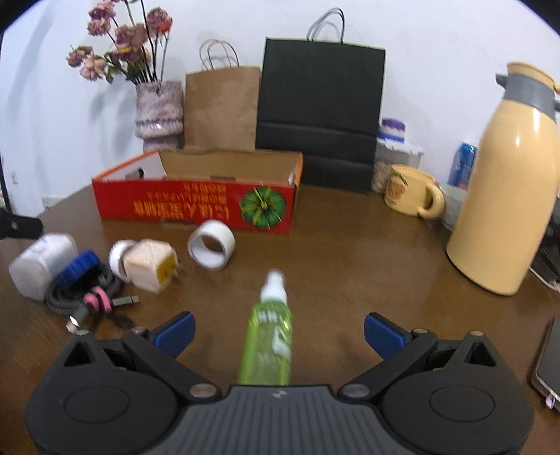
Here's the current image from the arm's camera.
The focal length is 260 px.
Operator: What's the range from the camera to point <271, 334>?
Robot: 17.0cm
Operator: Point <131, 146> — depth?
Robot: 69.8cm
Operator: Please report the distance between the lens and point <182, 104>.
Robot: 56.7cm
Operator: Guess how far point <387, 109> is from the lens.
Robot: 53.4cm
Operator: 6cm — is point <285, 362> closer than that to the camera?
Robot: No
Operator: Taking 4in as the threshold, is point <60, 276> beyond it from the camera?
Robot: Yes
